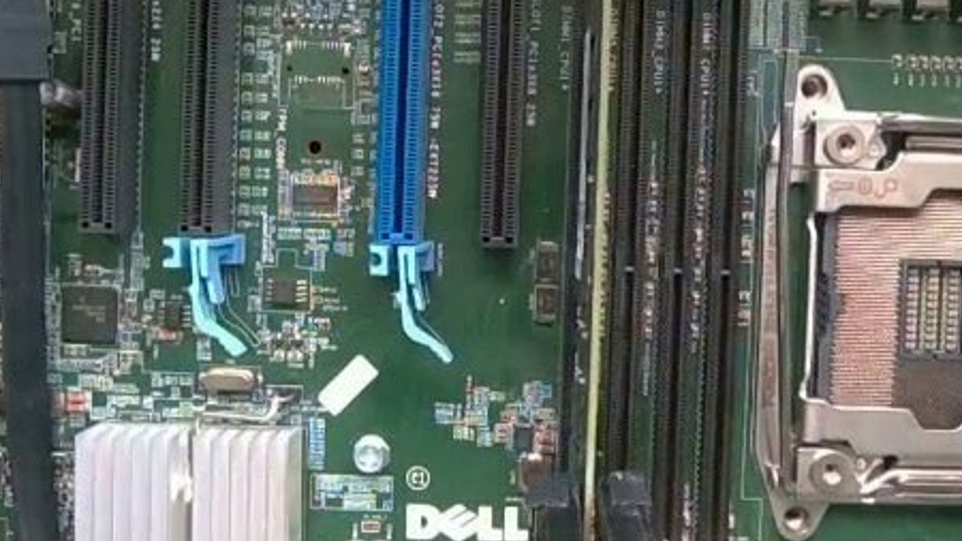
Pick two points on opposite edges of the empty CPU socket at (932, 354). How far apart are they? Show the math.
Actual size ≈ 8.3 cm
Opposite edges: (930, 503), (937, 116)
Size in pixels = √((937 - 930)² + (503 - 116)²) = 387 px
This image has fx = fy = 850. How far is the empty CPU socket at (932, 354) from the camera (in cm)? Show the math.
Depth = focal length × actual size / size in pixels = 850 × 8.3 / 387 = 18.2 cm
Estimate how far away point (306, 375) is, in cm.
18.1
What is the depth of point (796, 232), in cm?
18.1
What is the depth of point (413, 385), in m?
0.181
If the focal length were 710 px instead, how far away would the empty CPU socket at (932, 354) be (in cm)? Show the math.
Depth = focal length × actual size / size in pixels = 710 × 8.3 / 387 = 15.2 cm
